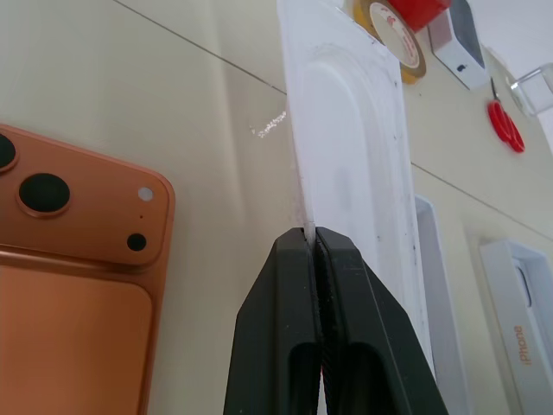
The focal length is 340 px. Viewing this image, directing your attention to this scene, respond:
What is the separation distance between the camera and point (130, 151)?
15.5 cm

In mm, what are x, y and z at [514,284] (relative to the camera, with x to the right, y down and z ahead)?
(209, 67, 297)

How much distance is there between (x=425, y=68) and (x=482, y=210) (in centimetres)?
17.1

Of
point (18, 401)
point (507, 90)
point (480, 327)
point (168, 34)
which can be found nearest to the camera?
point (18, 401)

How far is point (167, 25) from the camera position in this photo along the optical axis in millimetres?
197

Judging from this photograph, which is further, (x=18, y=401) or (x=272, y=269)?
(x=18, y=401)

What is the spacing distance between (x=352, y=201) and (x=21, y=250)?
0.407 feet

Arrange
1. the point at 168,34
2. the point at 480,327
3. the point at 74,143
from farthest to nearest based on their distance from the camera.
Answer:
the point at 480,327 → the point at 168,34 → the point at 74,143

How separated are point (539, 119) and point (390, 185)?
78.9 cm

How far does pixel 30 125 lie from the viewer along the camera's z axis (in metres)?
0.134

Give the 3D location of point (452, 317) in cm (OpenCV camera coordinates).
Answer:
(12.4, 7.7, 24.0)

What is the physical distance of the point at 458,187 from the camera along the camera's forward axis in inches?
14.06

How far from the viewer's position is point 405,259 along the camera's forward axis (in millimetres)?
161

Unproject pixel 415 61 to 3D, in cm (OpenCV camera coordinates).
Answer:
(15.3, -16.3, 37.5)

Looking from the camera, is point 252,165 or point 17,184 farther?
point 252,165

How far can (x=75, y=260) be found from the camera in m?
0.116

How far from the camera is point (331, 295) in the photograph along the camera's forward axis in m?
0.067

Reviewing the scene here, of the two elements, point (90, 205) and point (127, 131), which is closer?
point (90, 205)

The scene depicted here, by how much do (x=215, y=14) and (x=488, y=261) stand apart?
31.6cm

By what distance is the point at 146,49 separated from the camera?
7.19 inches

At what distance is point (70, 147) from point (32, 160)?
13 millimetres

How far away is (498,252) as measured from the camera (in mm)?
314

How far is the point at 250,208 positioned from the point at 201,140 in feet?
0.147
